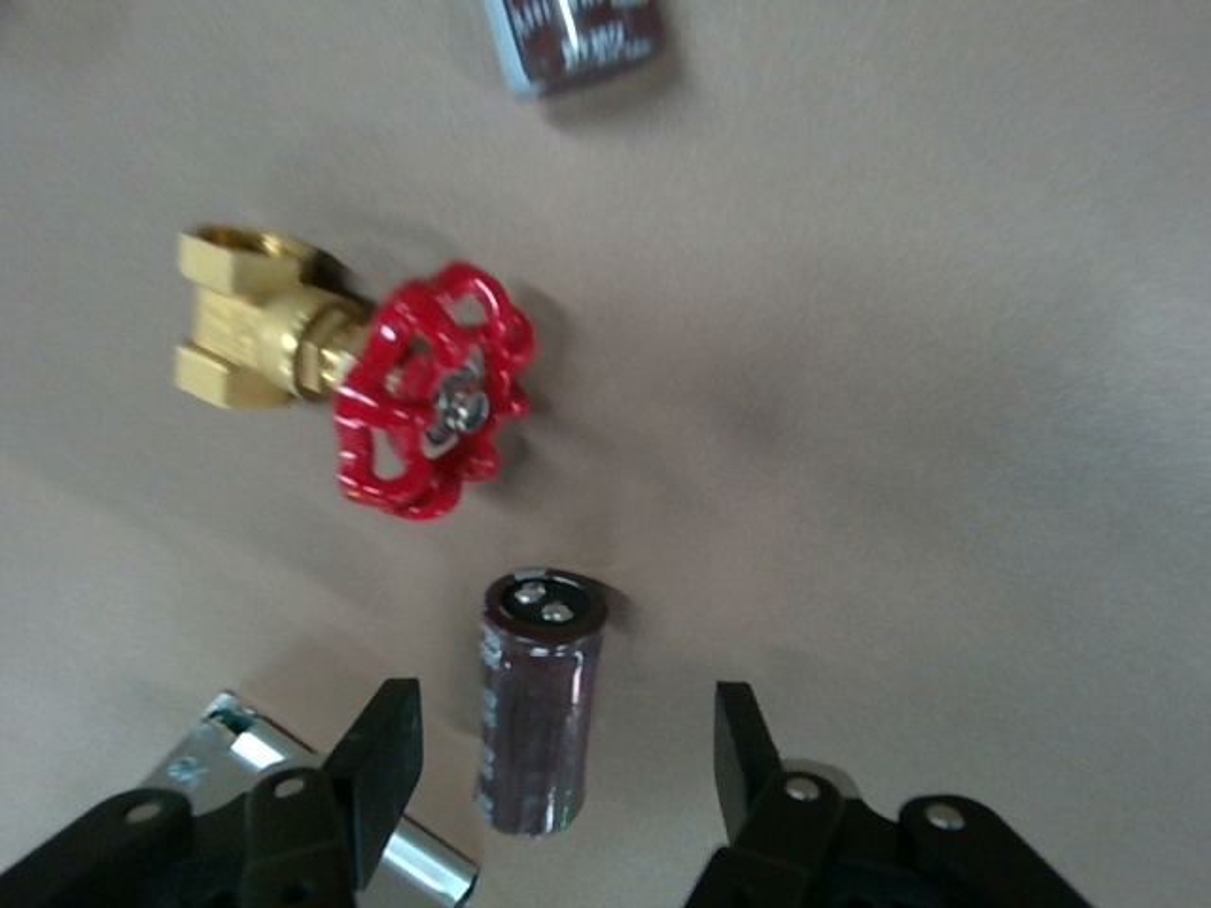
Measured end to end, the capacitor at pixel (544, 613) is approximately 6.6 cm.
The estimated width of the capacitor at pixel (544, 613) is 2.5 cm.
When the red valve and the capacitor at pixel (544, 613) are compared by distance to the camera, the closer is the red valve.
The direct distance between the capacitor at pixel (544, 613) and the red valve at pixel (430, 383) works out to 6.6 cm.
